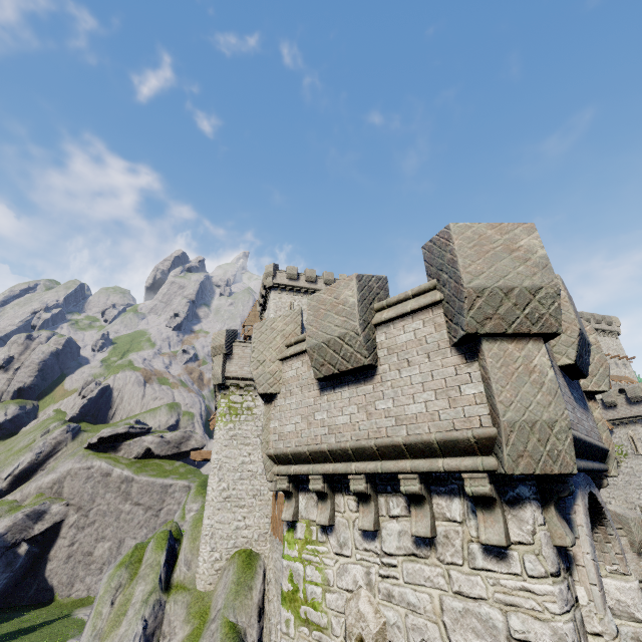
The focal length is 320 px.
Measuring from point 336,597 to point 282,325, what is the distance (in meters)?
5.49

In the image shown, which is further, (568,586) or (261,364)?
(261,364)

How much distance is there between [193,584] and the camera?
59.8ft

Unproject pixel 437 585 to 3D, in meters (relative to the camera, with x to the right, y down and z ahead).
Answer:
(1.64, 3.71, 4.50)

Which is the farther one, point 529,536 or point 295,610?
point 295,610

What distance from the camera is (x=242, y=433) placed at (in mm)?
21797

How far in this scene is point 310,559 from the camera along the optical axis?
6090 mm

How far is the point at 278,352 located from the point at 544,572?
5921mm

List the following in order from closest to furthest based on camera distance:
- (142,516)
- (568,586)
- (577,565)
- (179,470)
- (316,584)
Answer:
(568,586) → (577,565) → (316,584) → (142,516) → (179,470)

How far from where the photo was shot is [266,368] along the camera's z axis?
25.2 feet

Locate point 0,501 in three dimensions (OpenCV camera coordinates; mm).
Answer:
(-47644, 26767, 47719)

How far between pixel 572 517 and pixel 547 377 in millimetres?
2186

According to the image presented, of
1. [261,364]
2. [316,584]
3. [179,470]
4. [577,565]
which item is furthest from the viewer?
[179,470]

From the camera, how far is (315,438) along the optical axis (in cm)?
627

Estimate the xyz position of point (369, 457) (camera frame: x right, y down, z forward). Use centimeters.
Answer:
(82, 231, 543)

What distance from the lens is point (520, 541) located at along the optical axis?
4.03 m

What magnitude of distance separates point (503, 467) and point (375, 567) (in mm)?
2836

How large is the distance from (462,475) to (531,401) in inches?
52.6

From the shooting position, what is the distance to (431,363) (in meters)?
5.06

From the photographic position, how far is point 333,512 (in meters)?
6.01

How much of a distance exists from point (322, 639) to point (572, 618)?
12.8ft

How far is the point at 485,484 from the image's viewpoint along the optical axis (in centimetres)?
417

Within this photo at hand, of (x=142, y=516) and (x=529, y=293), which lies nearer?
(x=529, y=293)
